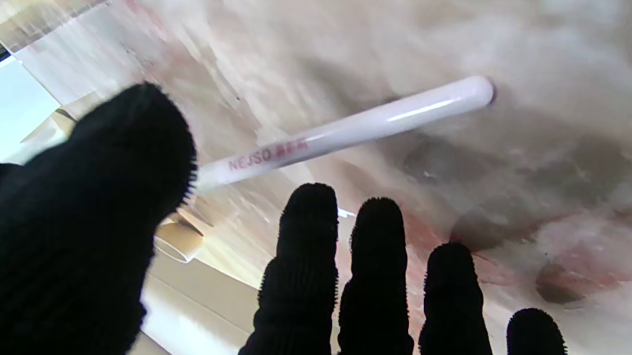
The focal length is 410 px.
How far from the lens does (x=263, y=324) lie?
0.331 ft

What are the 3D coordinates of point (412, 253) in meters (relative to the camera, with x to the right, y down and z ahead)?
(0.049, 0.039, 0.201)

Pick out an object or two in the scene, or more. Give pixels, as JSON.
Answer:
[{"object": "brush handle", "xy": [354, 127]}]

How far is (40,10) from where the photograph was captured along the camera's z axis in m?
0.353

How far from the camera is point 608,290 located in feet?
0.390

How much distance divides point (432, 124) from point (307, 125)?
0.068 m

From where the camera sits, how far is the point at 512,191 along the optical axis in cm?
11.9

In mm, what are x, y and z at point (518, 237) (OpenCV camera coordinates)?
(69, 21, 133)

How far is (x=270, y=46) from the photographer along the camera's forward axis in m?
0.156

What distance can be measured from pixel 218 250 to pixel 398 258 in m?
0.613

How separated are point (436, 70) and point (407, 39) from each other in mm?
11

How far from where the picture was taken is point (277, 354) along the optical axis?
0.303 feet

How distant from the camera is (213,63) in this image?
202mm

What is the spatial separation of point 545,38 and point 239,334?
582mm

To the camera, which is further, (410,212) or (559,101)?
(410,212)

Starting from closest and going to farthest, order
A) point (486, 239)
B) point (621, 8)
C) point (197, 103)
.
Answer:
1. point (621, 8)
2. point (486, 239)
3. point (197, 103)

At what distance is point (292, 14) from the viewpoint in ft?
0.443

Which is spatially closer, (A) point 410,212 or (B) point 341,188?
(A) point 410,212
